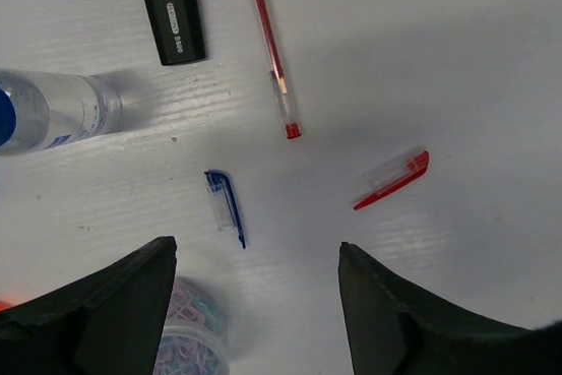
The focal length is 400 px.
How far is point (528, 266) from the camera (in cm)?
24.9
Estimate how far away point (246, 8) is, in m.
0.207
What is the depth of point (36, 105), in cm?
14.0
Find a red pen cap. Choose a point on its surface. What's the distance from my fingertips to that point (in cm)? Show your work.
Where the fingertips would meet: pixel (254, 249), depth ≈ 14.9 cm
Red pen cap: pixel (392, 180), depth ≈ 23.3 cm
Forward = object depth − fingertip depth = 23.3 − 14.9 = 8.4 cm
Right of the fingertips ≈ 7.7 cm
Down from the fingertips ≈ -3.1 cm
Distance = √(forward² + right² + down²) = √(8.4² + 7.7² + (-3.1)²) = 11.8 cm
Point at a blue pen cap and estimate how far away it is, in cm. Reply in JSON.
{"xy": [225, 204], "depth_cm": 23.4}
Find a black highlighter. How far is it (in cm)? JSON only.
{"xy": [171, 9], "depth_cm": 19.5}
